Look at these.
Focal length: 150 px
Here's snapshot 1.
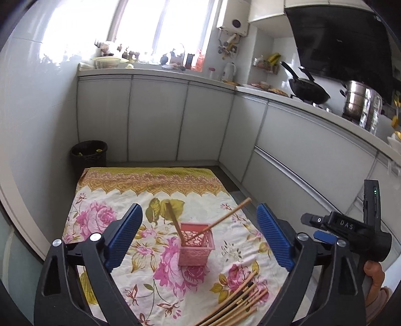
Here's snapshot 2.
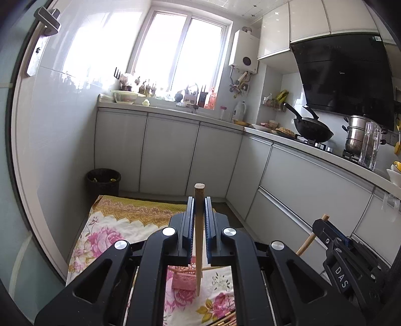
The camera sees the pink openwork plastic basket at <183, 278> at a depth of 31.8 cm.
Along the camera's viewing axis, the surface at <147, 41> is 134.5 cm out.
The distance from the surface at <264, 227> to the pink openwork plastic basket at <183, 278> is 78.2 cm.
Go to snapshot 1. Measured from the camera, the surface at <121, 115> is 93.3 cm away.
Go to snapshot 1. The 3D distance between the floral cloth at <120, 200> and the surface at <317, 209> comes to 86.2 cm.
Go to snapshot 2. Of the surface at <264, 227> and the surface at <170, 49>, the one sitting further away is the surface at <170, 49>.
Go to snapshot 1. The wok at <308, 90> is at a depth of 72.7 cm.
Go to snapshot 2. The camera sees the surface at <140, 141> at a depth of 108.5 cm.
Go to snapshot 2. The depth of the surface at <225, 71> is 157.9 cm.
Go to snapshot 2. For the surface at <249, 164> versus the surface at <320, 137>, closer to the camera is the surface at <320, 137>.
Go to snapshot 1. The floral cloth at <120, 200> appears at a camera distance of 46.8 cm.
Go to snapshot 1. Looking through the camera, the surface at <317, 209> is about 57.8 cm away.
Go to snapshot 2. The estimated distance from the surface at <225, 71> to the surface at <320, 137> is 130.7 cm.
